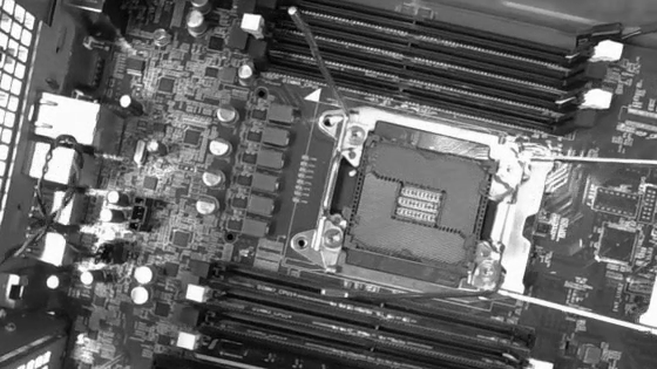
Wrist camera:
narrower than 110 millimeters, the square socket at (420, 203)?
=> yes
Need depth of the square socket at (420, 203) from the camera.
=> Around 207 millimeters.
